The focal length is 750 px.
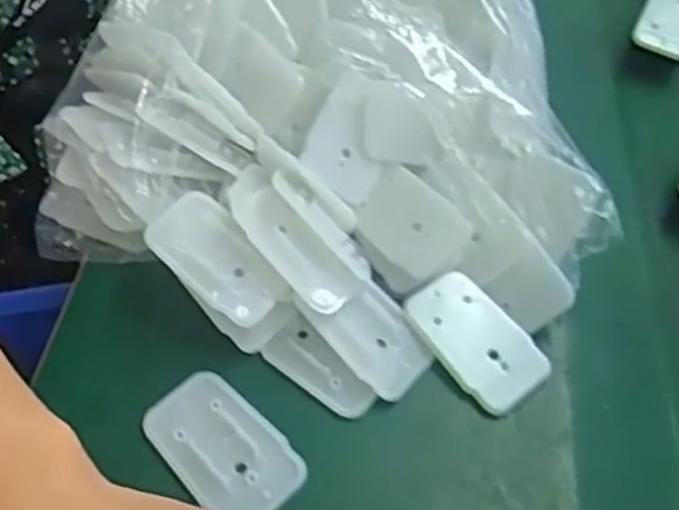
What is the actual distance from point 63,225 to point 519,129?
24.7 cm

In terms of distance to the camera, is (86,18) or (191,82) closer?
(191,82)

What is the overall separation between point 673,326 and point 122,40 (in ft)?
1.121

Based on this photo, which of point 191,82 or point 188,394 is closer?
point 188,394

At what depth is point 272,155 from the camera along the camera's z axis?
38.9cm

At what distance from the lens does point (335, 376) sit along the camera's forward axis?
36.0 centimetres

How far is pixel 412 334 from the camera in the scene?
374 mm

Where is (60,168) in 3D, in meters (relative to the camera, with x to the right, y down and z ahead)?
(-0.147, -0.045, 0.383)

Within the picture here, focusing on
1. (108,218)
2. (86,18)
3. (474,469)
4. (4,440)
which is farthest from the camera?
(86,18)

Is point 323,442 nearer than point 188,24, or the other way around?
point 323,442

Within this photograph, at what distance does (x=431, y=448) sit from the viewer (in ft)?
1.129

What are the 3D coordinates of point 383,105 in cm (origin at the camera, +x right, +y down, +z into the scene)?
(2.3, -7.9, 39.8)

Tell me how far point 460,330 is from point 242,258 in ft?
0.367

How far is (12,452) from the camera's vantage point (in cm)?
27.0

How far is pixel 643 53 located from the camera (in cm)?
53.5

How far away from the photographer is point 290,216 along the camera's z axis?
36.6 cm

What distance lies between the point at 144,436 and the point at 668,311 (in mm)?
281

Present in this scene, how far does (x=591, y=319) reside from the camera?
0.420 meters

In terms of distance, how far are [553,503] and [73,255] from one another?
10.34 inches

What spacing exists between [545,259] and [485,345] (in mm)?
54

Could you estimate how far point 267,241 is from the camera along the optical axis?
363 mm

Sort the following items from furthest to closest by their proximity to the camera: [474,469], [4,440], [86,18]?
[86,18]
[474,469]
[4,440]

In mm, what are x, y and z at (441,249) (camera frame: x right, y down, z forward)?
(51, -3, 387)
